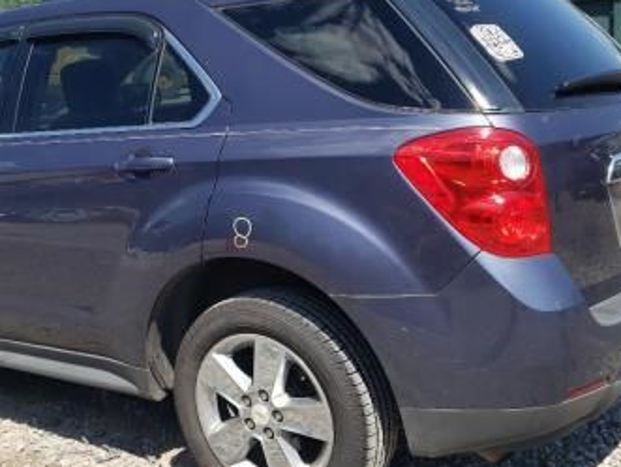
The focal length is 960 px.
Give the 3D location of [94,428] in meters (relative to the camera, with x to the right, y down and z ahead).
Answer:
(-0.95, 0.86, 4.13)

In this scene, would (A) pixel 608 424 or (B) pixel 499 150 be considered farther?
(A) pixel 608 424

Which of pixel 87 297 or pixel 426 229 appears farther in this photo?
pixel 87 297

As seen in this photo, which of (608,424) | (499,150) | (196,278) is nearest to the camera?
(499,150)

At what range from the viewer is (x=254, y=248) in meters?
3.00

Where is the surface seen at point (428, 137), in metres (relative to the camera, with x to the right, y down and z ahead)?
(0.33, -0.27, 2.78)

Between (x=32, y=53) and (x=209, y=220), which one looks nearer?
(x=209, y=220)

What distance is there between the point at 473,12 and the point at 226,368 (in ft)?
4.59

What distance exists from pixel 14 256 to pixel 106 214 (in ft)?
1.81

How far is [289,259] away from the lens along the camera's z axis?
9.67 ft

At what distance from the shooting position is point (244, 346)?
10.4 ft

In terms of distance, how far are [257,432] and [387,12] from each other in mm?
1413

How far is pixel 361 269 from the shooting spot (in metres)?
2.84

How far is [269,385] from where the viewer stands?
10.2 feet

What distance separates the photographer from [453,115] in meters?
2.79

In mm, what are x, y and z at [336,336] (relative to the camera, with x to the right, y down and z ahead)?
(79, 318, 2968)

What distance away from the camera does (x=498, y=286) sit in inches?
107

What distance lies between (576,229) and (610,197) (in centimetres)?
22

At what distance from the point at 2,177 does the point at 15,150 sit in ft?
0.38

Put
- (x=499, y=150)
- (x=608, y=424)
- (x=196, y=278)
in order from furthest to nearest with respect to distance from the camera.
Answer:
(x=608, y=424), (x=196, y=278), (x=499, y=150)

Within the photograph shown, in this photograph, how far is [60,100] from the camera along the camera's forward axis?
3.65 m

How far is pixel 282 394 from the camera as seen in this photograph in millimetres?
3104

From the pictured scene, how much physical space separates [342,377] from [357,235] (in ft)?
1.47
